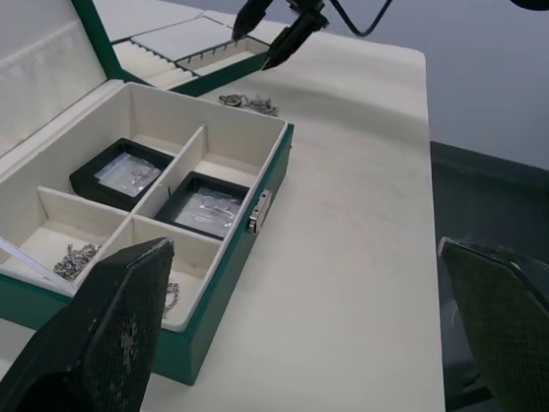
Can you tell if the spot at pixel (129, 359) is closer to the camera than the spot at pixel (265, 297)?
Yes.
does the spot at pixel (341, 311) exceed 590 millimetres in distance from the camera
No.
How far is the spot at pixel (22, 80) from the spot at pixel (63, 251)? No need to be exact. Write numbers in words.
One hundred thirty-four millimetres.
What's the range from the camera to the spot at pixel (365, 332)? No need to be exact. Write numbers in words.
Two hundred seventy-five millimetres.
